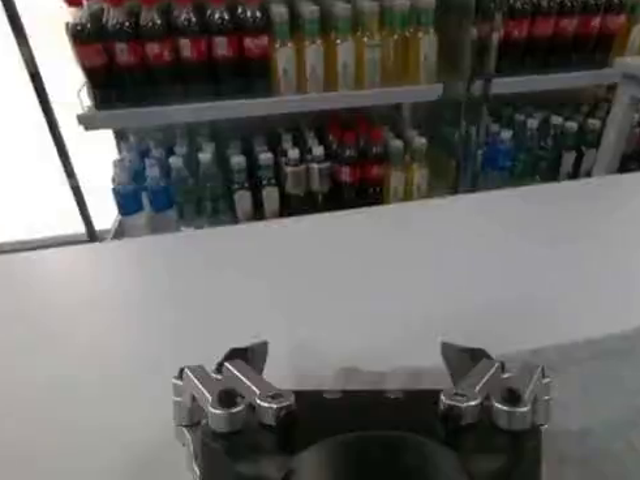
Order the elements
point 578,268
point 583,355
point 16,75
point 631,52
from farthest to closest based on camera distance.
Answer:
point 16,75
point 631,52
point 578,268
point 583,355

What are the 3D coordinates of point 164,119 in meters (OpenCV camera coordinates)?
(-0.365, -0.284, 1.024)

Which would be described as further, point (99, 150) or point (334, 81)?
point (99, 150)

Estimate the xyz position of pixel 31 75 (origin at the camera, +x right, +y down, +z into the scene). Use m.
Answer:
(-0.563, -0.322, 0.852)

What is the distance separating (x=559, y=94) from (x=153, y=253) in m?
1.478

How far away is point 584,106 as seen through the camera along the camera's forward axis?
4.559 feet

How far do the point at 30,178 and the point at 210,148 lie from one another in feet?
3.115

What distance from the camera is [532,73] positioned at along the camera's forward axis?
3.771 ft

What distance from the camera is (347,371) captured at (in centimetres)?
23.8

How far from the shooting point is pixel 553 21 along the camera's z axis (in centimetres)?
111.0

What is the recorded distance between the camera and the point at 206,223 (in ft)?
3.846

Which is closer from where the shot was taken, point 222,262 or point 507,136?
point 222,262

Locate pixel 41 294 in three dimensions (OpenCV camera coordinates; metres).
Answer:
(-0.200, 0.039, 0.310)

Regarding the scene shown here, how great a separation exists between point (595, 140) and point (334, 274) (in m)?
1.315

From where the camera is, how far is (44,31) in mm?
1363

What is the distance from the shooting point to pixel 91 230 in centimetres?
102.0

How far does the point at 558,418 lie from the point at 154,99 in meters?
1.043

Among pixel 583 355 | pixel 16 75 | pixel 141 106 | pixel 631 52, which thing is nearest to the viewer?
pixel 583 355

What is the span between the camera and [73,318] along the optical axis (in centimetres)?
28.5

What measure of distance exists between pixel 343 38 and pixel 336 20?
0.043 metres

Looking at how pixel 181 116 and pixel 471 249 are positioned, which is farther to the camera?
pixel 181 116

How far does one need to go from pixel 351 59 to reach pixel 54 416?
1.013 meters

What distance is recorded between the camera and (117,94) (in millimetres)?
1005
